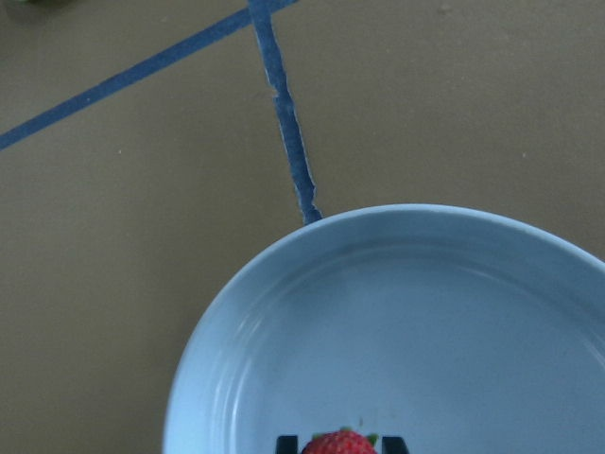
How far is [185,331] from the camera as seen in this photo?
218mm

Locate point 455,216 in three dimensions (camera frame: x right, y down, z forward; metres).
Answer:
(0.053, -0.003, 0.152)

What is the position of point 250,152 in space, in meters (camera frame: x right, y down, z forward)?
(-0.026, -0.036, 0.214)

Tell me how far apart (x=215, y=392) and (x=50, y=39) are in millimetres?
235

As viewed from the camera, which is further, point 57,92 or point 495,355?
point 57,92

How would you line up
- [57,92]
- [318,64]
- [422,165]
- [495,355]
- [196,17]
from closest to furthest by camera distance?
1. [495,355]
2. [422,165]
3. [318,64]
4. [196,17]
5. [57,92]

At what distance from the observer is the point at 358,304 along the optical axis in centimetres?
18.3

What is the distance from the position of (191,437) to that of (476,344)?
125 mm

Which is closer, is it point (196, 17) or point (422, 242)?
point (422, 242)

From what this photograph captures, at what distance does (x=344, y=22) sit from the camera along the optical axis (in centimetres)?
20.3

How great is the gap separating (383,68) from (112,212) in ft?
0.53

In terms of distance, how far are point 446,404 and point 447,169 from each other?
93 mm

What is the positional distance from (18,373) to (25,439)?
3.7 centimetres

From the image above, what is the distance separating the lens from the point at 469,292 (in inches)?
6.57

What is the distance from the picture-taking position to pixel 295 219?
20.3 cm

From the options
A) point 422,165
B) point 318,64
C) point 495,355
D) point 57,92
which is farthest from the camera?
point 57,92

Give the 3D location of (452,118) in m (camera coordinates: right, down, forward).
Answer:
(0.062, -0.045, 0.182)

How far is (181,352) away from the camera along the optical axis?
0.22 metres

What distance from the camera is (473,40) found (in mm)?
182

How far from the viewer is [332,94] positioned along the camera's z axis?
0.20 metres

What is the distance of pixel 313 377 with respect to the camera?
0.19 meters

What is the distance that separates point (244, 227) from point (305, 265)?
0.150 feet

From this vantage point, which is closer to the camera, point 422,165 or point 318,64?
point 422,165
